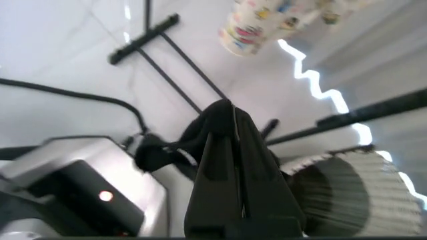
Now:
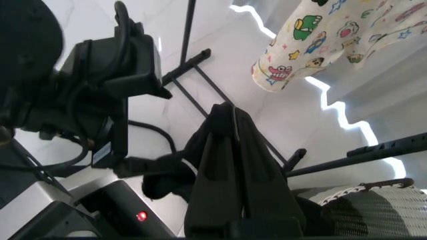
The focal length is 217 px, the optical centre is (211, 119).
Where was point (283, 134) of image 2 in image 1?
[256, 104]
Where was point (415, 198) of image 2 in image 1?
[375, 162]
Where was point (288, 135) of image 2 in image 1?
[261, 106]
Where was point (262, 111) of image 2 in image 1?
[235, 82]
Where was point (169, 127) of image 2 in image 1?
[136, 100]
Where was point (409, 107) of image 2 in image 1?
[376, 75]
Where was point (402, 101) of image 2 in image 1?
[371, 68]
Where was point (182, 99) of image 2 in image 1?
[149, 70]
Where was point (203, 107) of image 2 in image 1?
[172, 78]
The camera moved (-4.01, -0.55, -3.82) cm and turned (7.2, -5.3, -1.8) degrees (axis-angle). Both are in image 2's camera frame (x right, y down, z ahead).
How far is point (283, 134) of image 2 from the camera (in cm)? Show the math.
Match in image 1: (256, 104)
Lens distortion: small
Corrected for the turn = (256, 104) rotated by (-7.2, 5.3, 1.8) degrees = (277, 133)
Disparity in x = 277 − 283 = -6 px, too small to triangulate
Depth by eye ≈ 109.9 cm
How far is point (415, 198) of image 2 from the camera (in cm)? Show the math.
Match in image 1: (375, 162)
Lens distortion: too large to triangulate
Depth by eye ≈ 65.0 cm
